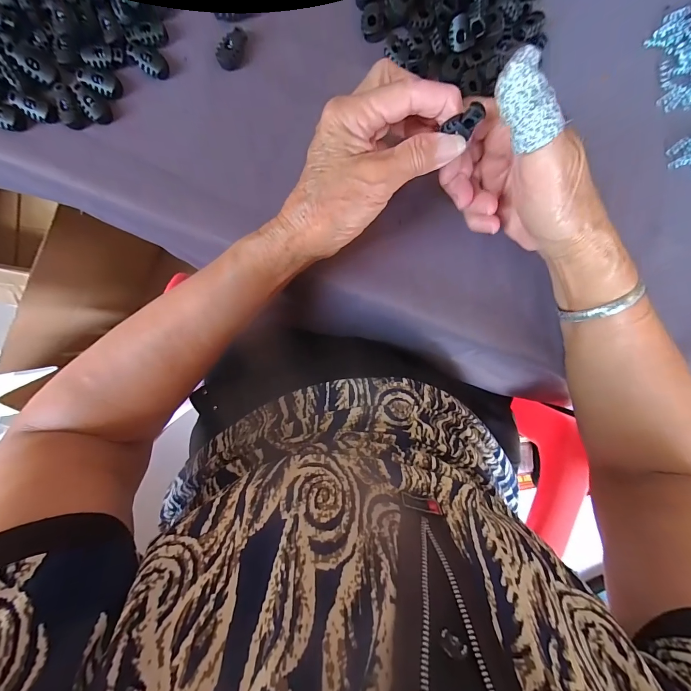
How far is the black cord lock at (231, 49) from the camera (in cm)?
25.7
